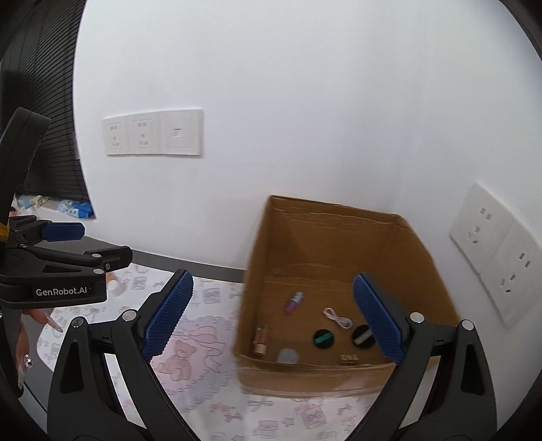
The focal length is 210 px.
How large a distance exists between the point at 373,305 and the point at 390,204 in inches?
14.37

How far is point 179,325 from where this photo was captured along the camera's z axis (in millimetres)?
353

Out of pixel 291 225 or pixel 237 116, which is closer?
pixel 237 116

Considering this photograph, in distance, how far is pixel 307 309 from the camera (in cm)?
40.7

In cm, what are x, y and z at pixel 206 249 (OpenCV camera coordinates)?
(-16.1, 8.6, 48.5)

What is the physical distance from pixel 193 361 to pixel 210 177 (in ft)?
1.153

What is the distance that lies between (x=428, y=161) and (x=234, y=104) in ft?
1.255

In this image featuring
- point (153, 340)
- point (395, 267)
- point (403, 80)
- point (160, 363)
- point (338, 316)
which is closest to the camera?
point (153, 340)

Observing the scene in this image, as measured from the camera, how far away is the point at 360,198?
0.385 meters

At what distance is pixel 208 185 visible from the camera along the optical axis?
1.276ft

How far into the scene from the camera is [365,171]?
1.163 ft

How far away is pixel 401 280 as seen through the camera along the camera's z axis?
0.323 m

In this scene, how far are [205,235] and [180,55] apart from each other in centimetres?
37.9

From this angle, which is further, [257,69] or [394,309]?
[257,69]

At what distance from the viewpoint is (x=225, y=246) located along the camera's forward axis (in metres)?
0.475

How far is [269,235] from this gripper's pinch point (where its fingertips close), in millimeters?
284

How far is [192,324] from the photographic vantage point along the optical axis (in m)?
0.361

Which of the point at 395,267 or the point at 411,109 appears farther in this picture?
the point at 395,267

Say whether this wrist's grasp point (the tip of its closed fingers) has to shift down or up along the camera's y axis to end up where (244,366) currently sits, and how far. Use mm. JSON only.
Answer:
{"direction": "down", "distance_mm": 98}

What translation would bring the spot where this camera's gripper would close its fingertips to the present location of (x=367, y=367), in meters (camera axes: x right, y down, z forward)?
(0.084, 0.101, 0.006)

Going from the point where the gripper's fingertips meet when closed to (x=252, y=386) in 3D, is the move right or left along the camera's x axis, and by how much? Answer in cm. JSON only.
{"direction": "left", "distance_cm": 2.7}

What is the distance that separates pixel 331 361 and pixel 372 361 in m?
0.086

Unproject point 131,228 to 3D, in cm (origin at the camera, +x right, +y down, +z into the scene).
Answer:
(-37.8, 3.8, 46.8)

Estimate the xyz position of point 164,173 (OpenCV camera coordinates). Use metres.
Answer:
(-0.219, -0.082, 0.378)

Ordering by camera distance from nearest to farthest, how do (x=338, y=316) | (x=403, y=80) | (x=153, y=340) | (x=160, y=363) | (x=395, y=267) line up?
(x=153, y=340) < (x=403, y=80) < (x=160, y=363) < (x=395, y=267) < (x=338, y=316)

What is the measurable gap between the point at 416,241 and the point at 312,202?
209 millimetres

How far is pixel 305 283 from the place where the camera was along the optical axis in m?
0.468
